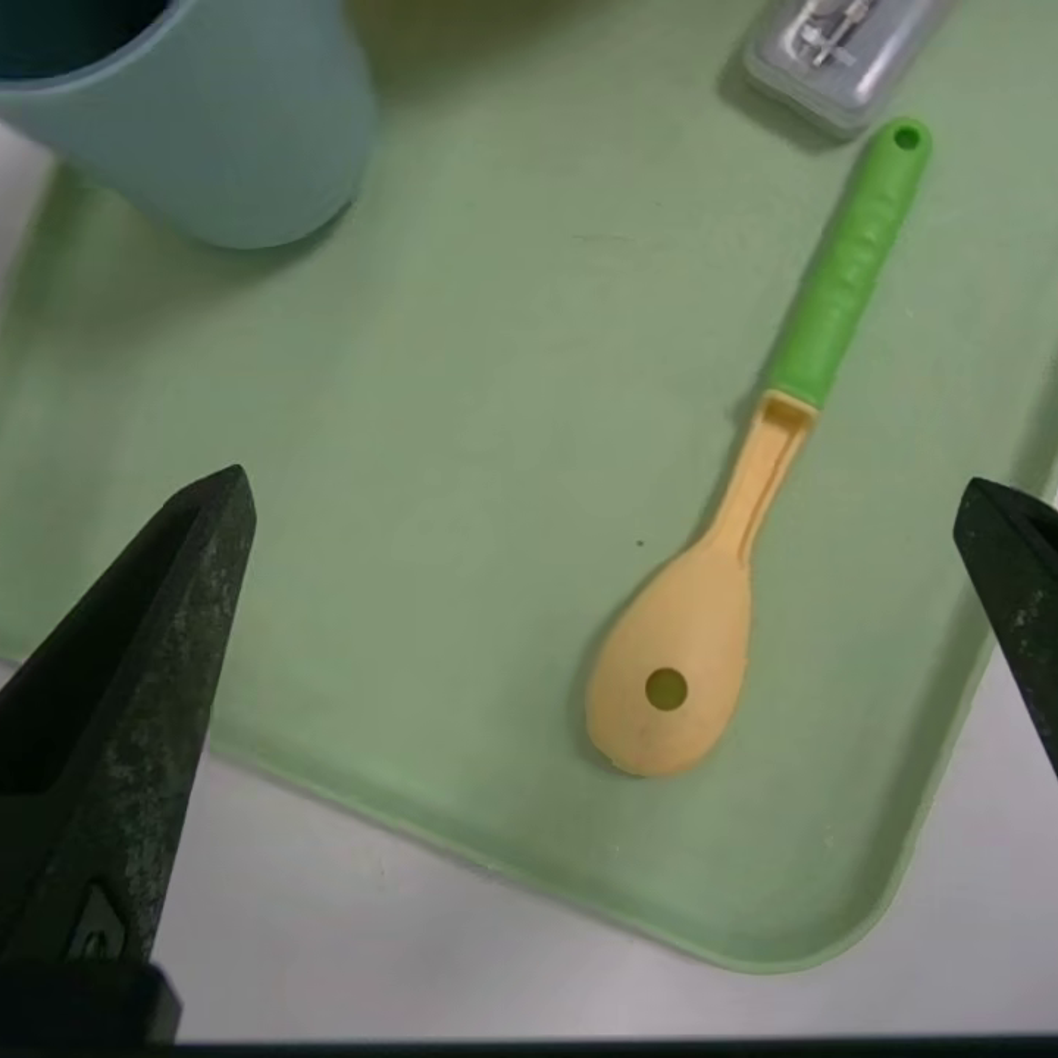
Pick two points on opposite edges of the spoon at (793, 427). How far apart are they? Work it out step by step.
Actual span ≈ 16.6 cm
Edge pixels: (623, 768), (928, 159)
Apparent span = sqrt((928 - 623)^2 + (768 - 159)^2) = 681 px
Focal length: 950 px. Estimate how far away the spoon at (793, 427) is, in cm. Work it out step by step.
Depth = focal length * actual span / apparent span = 950 * 16.6 / 681 = 23.2 cm
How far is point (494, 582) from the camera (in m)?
0.247
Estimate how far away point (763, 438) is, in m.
0.233
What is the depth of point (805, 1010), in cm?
23.7
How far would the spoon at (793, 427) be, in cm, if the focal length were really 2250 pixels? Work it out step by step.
Depth = focal length * actual span / apparent span = 2250 * 16.6 / 681 = 54.8 cm
